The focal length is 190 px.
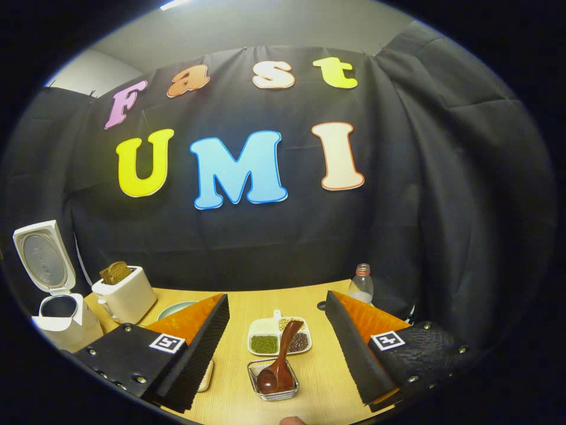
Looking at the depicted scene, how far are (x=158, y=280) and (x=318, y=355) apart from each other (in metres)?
0.748

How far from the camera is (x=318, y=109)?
26.40 inches

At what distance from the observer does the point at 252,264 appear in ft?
2.304

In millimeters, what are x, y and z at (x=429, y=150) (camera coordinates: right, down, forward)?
(565, -273, 527)

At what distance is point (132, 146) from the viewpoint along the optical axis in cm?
60.3

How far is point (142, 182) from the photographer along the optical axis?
63.0 cm

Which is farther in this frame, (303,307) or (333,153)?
(333,153)

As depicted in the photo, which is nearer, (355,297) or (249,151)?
(355,297)

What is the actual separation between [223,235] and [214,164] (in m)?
0.305

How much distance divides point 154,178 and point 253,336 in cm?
73.1

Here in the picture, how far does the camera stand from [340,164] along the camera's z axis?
682 mm

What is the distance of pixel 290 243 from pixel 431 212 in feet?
1.823

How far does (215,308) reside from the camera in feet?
0.362

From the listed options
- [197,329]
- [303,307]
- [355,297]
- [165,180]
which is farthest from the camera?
[165,180]

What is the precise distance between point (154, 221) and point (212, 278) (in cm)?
36.5

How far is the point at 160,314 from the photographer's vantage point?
0.420m

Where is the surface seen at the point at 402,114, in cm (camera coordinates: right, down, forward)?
(54.3, -50.2, 61.7)

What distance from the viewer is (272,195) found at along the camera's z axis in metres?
0.689

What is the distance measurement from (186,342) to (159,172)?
774mm

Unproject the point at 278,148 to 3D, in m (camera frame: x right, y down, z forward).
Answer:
(-0.015, -0.272, 0.677)

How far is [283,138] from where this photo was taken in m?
0.675

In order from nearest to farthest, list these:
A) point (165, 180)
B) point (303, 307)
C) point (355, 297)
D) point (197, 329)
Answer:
point (197, 329) < point (355, 297) < point (303, 307) < point (165, 180)

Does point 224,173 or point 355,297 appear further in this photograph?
point 224,173
